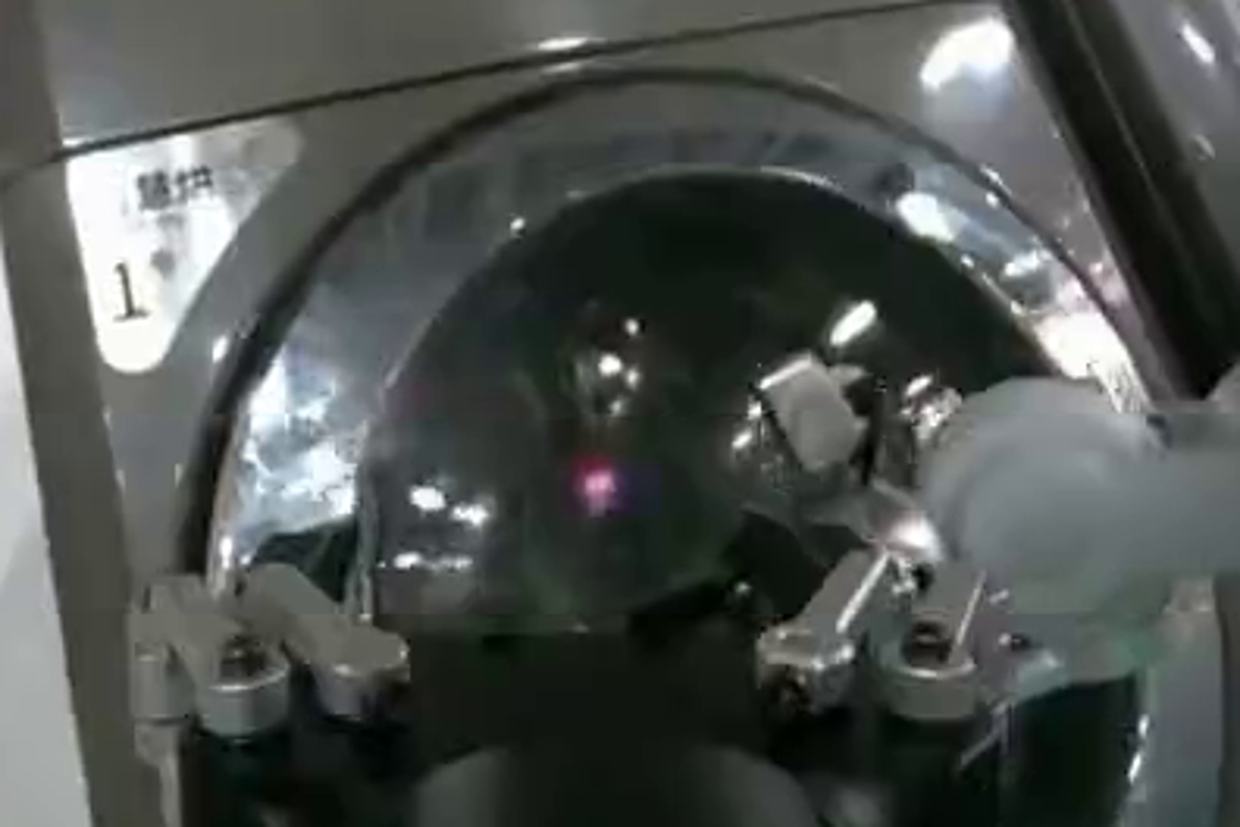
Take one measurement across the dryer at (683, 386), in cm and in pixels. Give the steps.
Real span ≈ 57.7 cm
Edges: (39, 467), (1142, 329)
Span in pixels = √((1142 - 39)² + (467 - 329)²) = 1112 px
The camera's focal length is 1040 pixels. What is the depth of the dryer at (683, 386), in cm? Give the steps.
Depth = focal length · real span / span in pixels = 1040 · 57.7 / 1112 = 54.0 cm
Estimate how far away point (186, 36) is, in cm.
53.6
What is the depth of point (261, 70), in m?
0.536
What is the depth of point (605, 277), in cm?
55.4
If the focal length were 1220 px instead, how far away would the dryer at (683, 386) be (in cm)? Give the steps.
Depth = focal length · real span / span in pixels = 1220 · 57.7 / 1112 = 63.3 cm
